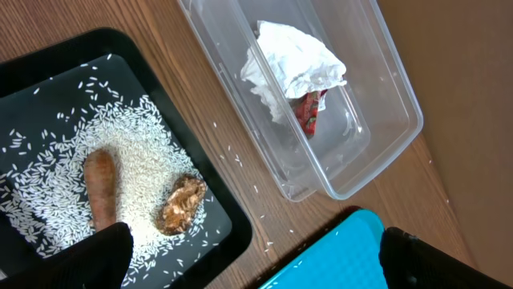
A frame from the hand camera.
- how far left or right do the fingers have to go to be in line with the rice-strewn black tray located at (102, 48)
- 16.0 centimeters to the left
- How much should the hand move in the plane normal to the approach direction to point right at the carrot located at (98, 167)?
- 14.9 centimeters to the left, 5.4 centimeters down
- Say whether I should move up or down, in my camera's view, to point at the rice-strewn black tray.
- Up
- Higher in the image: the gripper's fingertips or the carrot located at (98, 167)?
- The carrot located at (98, 167)
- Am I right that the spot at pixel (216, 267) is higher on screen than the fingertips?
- No
